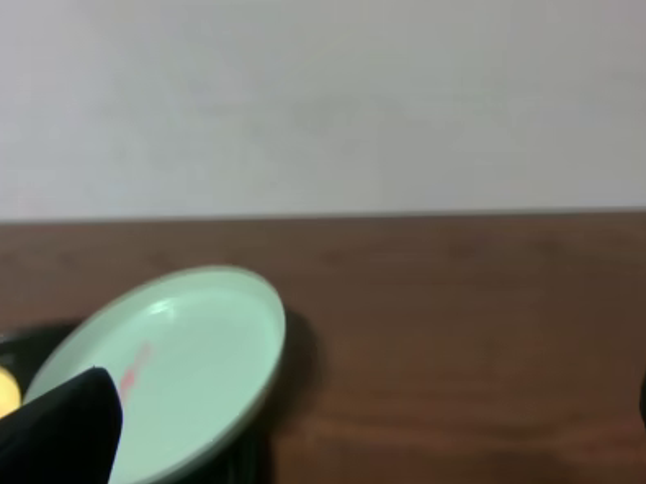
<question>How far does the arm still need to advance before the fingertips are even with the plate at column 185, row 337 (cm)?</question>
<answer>About 25.6 centimeters along the axis.</answer>
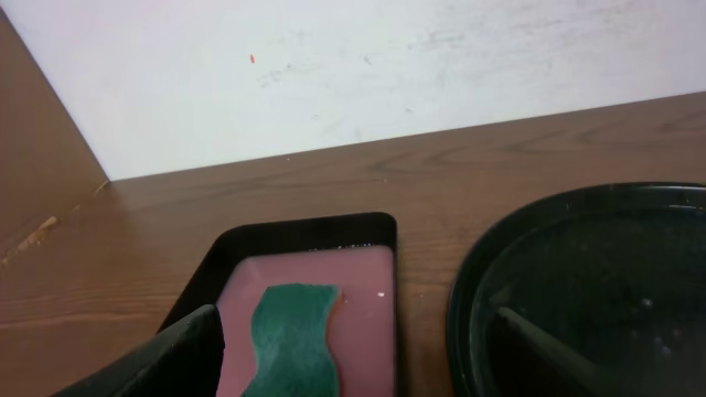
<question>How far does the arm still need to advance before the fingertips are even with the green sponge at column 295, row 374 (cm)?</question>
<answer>About 9.0 centimeters along the axis.</answer>
